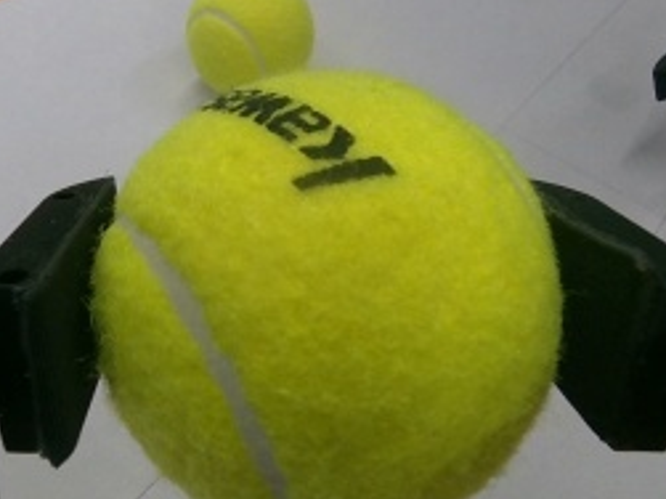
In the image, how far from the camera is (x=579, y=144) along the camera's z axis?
32.8 cm

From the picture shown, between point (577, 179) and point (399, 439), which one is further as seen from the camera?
point (577, 179)

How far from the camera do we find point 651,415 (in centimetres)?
8.8

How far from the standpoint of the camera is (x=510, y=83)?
0.355m

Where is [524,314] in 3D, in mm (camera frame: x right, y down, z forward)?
(24, 8, 76)

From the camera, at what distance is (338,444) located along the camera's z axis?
69mm

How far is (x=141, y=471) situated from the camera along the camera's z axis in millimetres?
199

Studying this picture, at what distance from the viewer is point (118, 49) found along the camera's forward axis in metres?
0.340

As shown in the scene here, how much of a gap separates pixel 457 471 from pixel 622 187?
0.279m

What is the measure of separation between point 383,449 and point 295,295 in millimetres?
22

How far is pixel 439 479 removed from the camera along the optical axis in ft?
0.242

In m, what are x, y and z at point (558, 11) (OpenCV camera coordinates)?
(0.150, -0.159, 0.405)

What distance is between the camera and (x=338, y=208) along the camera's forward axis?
7.1 centimetres

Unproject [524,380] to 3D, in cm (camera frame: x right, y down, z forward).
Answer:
(2.4, 1.7, 7.6)

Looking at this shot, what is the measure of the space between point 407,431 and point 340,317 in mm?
16

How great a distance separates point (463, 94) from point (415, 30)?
64mm

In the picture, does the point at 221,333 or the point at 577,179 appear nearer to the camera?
the point at 221,333

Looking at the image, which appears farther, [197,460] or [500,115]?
[500,115]

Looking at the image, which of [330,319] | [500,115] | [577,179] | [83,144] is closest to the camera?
[330,319]

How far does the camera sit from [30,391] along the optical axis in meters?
0.074

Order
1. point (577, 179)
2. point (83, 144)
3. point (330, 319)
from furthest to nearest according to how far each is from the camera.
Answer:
1. point (577, 179)
2. point (83, 144)
3. point (330, 319)
